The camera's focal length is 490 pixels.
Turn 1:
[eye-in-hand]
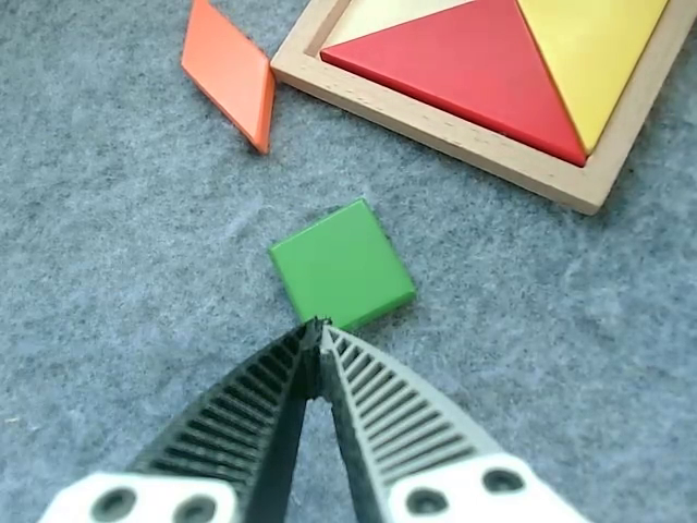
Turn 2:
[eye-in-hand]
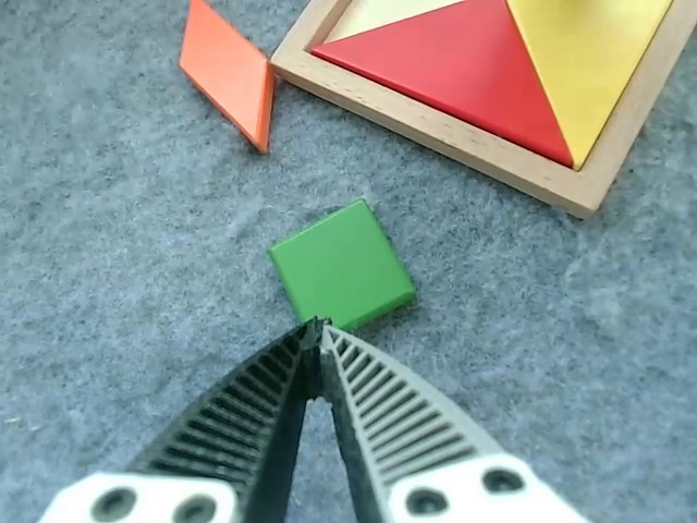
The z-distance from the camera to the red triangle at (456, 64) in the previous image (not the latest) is 163 millimetres.
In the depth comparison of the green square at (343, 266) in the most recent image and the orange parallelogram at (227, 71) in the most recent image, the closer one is the green square.
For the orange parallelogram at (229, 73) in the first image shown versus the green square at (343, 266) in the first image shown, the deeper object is the orange parallelogram.
